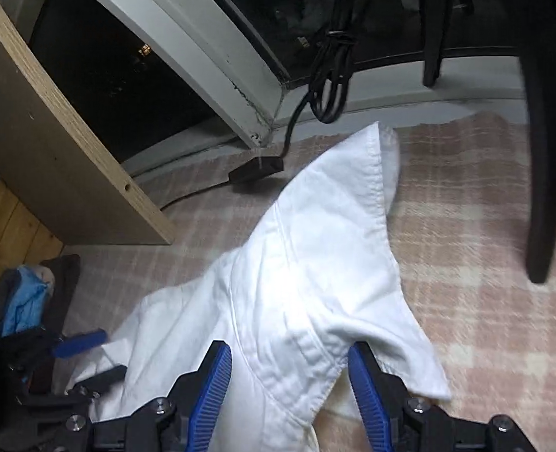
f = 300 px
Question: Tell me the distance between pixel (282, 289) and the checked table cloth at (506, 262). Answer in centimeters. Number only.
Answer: 11.3

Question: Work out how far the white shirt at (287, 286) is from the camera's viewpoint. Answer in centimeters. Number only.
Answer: 12.3

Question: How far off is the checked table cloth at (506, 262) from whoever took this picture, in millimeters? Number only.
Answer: 117

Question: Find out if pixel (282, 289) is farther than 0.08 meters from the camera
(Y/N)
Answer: Y.

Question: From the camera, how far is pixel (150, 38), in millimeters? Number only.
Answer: 193

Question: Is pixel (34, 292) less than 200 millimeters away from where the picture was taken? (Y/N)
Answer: N.

